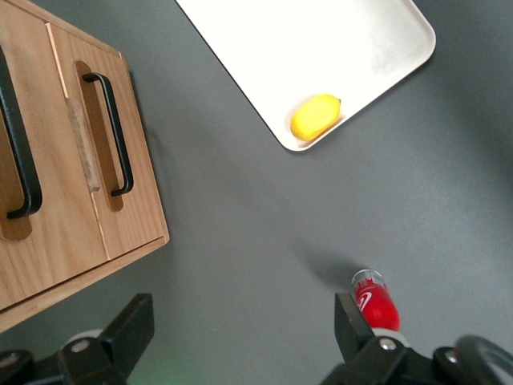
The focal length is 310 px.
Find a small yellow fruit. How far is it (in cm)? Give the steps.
Position in the image: (319, 112)
Opposite edges: (293, 133), (338, 99)
Apparent span = √((338 − 293)² + (133 − 99)²) = 56 px
Physical span ≈ 8.0 cm
Distance = focal length × physical span / apparent span = 310 × 8.0 / 56 = 44.3 cm
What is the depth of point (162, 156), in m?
0.54
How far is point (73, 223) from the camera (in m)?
0.35
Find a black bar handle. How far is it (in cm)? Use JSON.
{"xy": [93, 76], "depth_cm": 40.6}
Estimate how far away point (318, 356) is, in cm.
53.1
